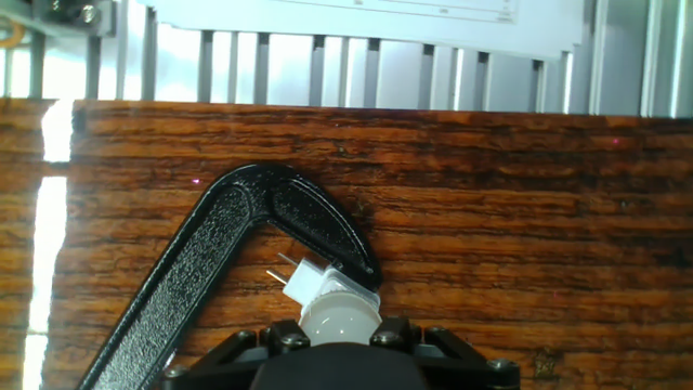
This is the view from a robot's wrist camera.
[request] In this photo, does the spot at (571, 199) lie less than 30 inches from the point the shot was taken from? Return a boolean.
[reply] true
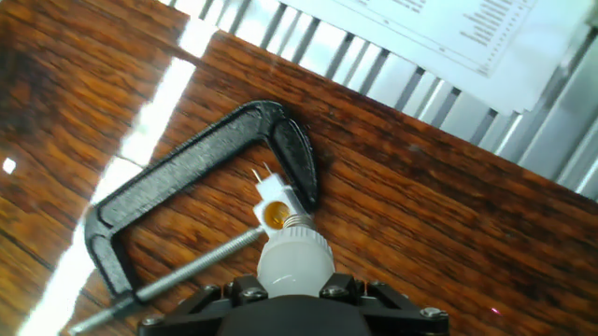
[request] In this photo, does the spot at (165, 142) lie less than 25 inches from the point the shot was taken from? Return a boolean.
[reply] true
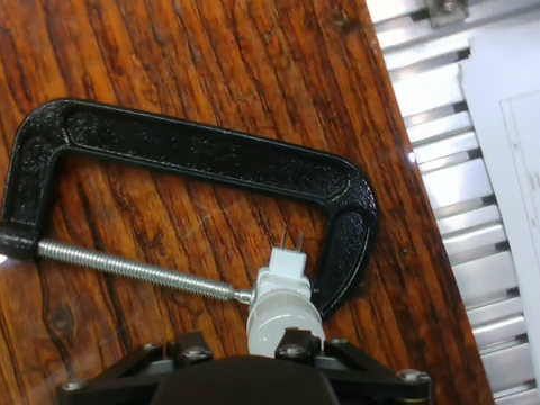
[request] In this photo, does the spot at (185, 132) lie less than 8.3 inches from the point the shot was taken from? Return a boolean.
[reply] false
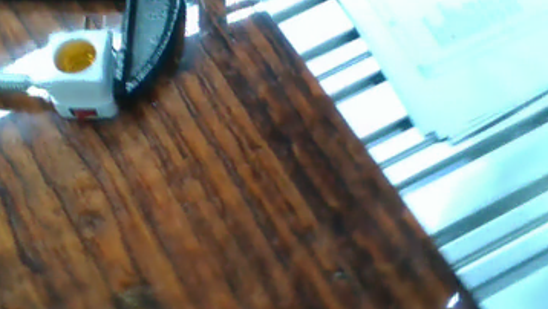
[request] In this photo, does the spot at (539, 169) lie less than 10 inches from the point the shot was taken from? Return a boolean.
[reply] false
